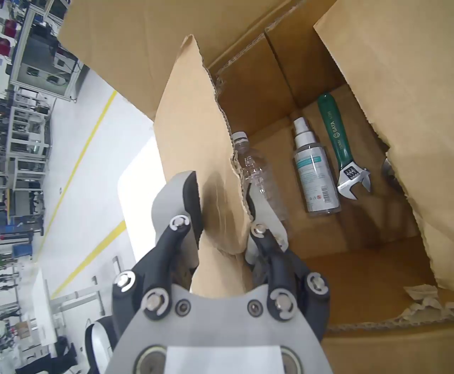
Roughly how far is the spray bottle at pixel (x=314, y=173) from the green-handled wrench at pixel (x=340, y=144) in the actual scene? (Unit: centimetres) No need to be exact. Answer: Approx. 5 cm
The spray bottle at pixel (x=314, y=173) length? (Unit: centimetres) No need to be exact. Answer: Approx. 14 cm
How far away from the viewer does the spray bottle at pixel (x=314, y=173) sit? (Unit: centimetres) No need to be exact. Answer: Approx. 22 cm
